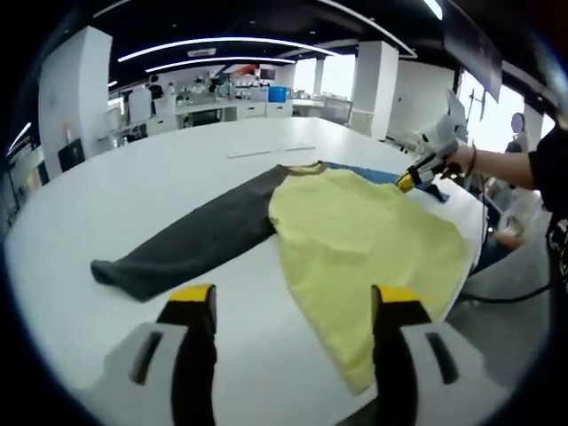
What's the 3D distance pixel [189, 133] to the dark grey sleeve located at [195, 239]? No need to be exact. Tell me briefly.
Best guess: 761 millimeters.
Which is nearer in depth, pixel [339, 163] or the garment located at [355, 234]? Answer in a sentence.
The nearer one is the garment located at [355, 234].
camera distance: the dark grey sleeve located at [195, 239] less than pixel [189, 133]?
yes
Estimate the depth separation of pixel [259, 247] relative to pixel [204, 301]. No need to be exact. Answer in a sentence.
It's 169 millimeters deeper.
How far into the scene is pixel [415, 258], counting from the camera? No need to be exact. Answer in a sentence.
Pixel [415, 258] sits about 237 millimeters away.
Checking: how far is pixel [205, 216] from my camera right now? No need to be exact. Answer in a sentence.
The camera is 284 millimeters from pixel [205, 216].
